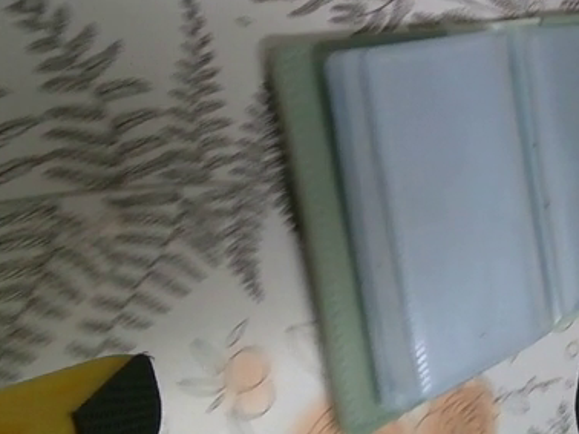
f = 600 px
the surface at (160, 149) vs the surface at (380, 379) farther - The surface at (380, 379)
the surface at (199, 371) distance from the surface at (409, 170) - 7.3 cm
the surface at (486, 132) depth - 17.1 cm
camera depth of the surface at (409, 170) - 16.0 cm
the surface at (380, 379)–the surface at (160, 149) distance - 8.3 cm
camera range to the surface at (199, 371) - 14.4 cm
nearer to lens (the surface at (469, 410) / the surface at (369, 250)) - The surface at (369, 250)
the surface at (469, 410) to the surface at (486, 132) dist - 8.6 cm
